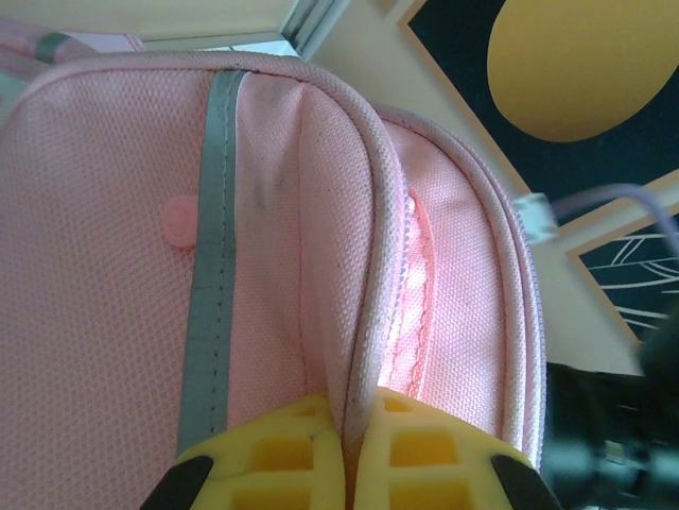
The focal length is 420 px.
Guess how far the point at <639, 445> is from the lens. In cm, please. 16.1
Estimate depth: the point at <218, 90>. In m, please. 0.120
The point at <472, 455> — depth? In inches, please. 2.5
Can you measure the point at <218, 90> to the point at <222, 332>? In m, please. 0.068
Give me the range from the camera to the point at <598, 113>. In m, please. 0.433
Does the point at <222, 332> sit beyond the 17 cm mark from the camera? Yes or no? no
